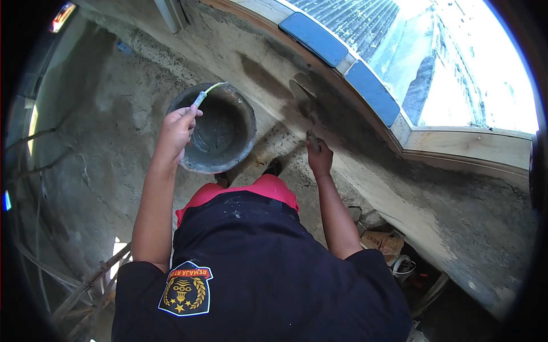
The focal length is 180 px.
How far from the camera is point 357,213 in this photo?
1483 mm

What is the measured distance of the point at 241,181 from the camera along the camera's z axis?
1.35m

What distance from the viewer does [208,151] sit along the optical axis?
669 millimetres

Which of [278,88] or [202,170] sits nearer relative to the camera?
[202,170]

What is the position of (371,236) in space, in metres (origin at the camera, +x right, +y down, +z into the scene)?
(0.991, 0.633, 1.502)

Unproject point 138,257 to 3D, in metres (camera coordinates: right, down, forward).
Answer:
(-0.264, 0.162, 0.238)

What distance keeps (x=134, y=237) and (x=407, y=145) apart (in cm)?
67.0

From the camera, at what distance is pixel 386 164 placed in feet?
1.68

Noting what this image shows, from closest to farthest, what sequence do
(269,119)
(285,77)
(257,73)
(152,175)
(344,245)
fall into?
1. (152,175)
2. (344,245)
3. (285,77)
4. (257,73)
5. (269,119)

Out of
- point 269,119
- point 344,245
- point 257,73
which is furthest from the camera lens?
point 269,119

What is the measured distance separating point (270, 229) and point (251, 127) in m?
0.36

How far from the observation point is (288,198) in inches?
23.64

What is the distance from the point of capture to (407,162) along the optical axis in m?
0.38

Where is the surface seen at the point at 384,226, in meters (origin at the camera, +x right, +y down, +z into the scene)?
(1.220, 0.580, 1.599)

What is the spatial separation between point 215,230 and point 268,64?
0.50 m

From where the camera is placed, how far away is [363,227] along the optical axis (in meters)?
1.59

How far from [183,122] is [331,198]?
42.5cm

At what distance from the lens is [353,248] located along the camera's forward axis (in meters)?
0.38

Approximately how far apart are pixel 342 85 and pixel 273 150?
1013mm

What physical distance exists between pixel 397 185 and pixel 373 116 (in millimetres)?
397

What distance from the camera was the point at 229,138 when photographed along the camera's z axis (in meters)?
0.67

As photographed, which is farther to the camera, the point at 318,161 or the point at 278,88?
the point at 278,88
